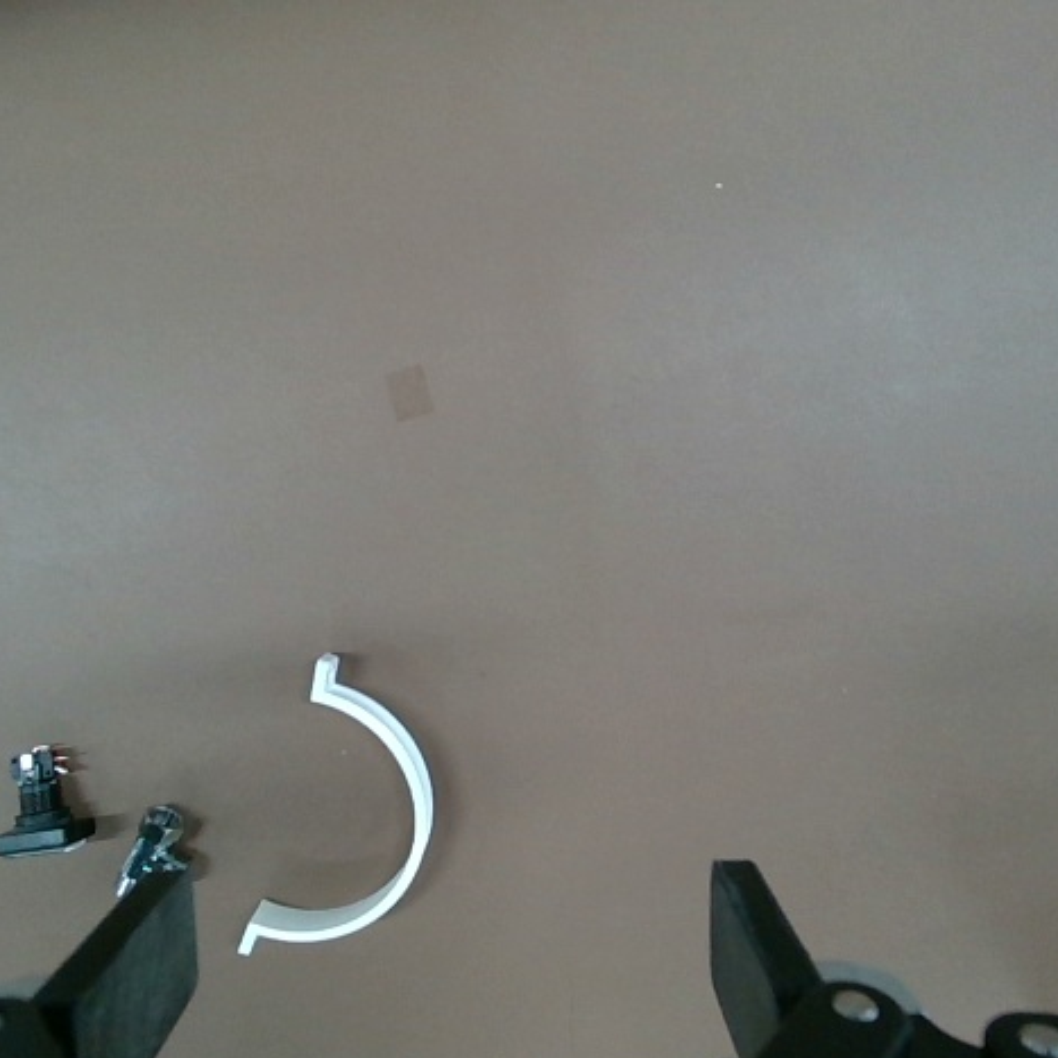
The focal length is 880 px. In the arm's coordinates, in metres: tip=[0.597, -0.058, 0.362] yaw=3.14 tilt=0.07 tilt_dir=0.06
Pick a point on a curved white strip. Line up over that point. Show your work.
Curved white strip: at (275, 923)
Where the gripper would land: (537, 599)
Error right in the image: about -0.165 m
Error up in the image: about -0.198 m
Image right, in the arm's axes = (cos(yaw), sin(yaw)) = (cos(3.14), sin(3.14)) = (-1.000, 0.002)
Image up, in the arm's axes = (-sin(yaw), cos(yaw)) = (-0.002, -1.000)
Move = error right * image right + error up * image up = -0.165 * (-1.000, 0.002) + (-0.198) * (-0.002, -1.000) = (0.165, 0.198) m
New position = tip + move = (0.597, -0.058) + (0.165, 0.198) = (0.762, 0.140) m
Length of the move = sqrt(0.165^2 + 0.198^2) = 0.258 m
Lined up before the move (within 0.02 m)? 0.258 >= 0.02, so no
